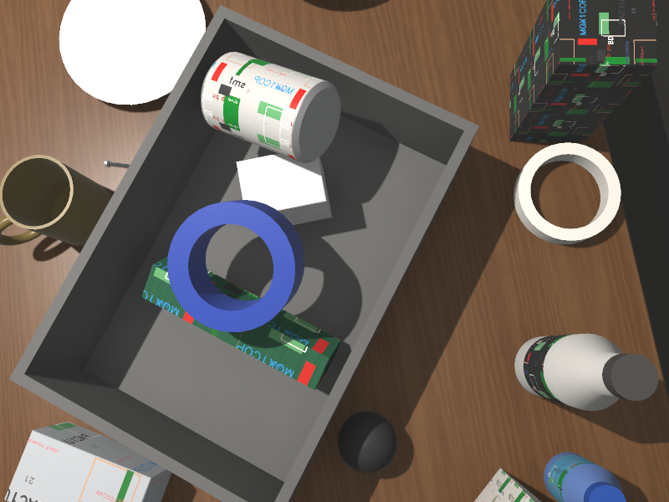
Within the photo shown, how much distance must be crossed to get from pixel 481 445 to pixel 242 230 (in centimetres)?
32.4

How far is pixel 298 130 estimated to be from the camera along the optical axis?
55.5 centimetres

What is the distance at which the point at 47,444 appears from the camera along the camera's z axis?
0.605 metres

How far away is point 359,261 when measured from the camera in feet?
2.231

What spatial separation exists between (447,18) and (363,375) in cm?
39.1

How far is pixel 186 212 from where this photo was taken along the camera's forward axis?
0.699 metres

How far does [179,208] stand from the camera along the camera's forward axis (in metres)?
0.700

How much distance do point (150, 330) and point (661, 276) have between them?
96.3 centimetres

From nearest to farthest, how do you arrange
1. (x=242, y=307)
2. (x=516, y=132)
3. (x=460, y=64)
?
(x=242, y=307) < (x=516, y=132) < (x=460, y=64)

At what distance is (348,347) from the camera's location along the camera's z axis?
66.8cm

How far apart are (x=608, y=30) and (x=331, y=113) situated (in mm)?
233

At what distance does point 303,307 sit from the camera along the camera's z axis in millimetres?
677

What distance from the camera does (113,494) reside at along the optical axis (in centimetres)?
59.5

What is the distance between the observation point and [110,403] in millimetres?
612

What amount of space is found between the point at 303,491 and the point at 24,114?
0.505 meters

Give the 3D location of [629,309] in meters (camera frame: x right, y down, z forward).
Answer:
(0.294, 0.059, 0.658)

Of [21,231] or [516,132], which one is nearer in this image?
[516,132]

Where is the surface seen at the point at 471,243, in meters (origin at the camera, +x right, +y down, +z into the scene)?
(0.140, -0.007, 0.678)

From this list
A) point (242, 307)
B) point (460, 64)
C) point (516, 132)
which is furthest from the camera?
point (460, 64)

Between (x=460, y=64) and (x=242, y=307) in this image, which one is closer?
(x=242, y=307)

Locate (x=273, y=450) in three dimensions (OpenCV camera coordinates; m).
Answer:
(-0.061, 0.199, 0.658)

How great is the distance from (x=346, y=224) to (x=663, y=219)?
0.756m
